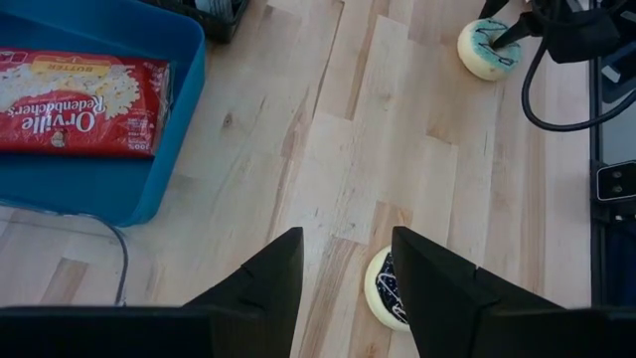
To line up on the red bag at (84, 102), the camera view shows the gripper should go up.
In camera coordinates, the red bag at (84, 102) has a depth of 11.0 in.
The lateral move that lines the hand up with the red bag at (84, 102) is 8.5 in to the left.
